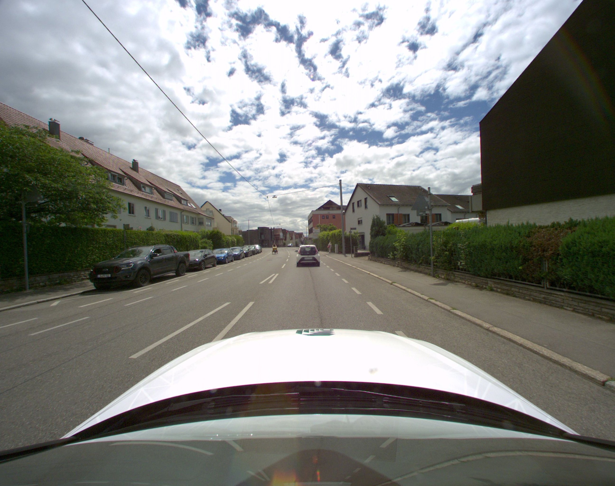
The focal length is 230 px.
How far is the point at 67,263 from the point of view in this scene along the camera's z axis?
35.0 ft

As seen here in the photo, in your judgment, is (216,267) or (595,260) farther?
(216,267)

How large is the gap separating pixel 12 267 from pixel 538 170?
20490mm

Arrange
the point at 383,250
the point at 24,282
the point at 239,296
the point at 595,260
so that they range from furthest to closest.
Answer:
the point at 383,250
the point at 24,282
the point at 239,296
the point at 595,260

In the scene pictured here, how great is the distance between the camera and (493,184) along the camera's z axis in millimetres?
10615

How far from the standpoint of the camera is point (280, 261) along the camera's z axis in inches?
819

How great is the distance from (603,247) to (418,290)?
3.70 m

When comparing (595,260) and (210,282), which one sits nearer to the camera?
(595,260)

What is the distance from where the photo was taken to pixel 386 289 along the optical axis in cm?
747

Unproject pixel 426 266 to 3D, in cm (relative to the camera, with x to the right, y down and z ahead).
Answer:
(492, 105, 991)

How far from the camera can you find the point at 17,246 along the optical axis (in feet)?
29.1

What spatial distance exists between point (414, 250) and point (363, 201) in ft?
87.5

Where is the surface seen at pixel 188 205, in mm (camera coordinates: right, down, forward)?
(-23036, -6610, 42978)

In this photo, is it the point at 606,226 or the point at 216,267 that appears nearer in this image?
the point at 606,226

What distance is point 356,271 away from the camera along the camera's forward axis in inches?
476

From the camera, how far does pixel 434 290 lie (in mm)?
6707

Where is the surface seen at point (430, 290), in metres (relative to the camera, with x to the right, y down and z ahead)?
(3.48, 1.41, 6.74)

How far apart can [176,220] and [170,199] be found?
340 cm

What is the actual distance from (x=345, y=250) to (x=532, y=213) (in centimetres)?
1996

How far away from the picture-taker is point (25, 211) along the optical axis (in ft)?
29.2

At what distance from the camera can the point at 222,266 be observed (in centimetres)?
1900

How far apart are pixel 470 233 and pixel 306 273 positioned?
286 inches

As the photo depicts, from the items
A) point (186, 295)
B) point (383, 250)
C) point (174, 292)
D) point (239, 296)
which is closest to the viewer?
point (239, 296)
